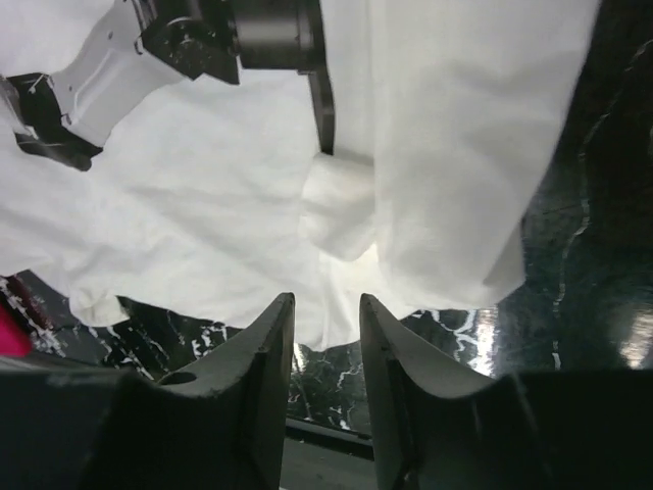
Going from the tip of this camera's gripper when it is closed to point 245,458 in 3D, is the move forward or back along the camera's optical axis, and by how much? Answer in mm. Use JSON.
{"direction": "back", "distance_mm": 86}

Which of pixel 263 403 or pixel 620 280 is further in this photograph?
pixel 620 280

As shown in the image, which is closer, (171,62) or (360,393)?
(171,62)

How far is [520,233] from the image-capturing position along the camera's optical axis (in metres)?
0.194

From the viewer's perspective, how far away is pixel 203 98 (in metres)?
0.211

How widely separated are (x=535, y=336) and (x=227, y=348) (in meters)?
0.199

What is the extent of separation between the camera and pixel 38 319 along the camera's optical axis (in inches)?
17.66

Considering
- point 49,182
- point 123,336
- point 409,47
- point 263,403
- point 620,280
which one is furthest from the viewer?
point 123,336

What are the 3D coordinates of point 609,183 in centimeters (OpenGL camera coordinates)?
(11.9, 2.8, -16.9)

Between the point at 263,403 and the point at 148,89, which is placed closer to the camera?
the point at 263,403

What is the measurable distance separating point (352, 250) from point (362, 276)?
2.0 cm

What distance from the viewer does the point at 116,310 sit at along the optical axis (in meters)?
0.372

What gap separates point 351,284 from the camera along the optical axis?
0.251 m

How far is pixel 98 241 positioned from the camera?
12.63 inches

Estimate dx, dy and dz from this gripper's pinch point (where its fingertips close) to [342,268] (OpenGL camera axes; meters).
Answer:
(0.009, 0.007, -0.098)

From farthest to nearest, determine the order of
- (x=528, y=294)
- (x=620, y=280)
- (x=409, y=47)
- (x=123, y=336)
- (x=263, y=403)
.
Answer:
(x=123, y=336) → (x=528, y=294) → (x=620, y=280) → (x=409, y=47) → (x=263, y=403)

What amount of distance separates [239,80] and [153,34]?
0.166 feet

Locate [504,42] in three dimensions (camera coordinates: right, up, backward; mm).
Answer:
(67, 80, -152)

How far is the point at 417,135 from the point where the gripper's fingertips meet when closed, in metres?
0.090

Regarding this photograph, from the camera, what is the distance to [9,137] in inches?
11.16

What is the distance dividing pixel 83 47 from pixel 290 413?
326 millimetres

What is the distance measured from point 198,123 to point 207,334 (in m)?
0.193

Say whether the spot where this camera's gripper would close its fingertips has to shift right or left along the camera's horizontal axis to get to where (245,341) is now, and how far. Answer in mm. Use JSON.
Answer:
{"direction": "left", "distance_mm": 19}

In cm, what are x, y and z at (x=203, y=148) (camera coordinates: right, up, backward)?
(-7.3, 5.8, -23.0)

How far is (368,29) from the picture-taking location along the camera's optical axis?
0.165 metres

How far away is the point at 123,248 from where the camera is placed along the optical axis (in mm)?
314

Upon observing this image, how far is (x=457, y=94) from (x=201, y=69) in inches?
4.99
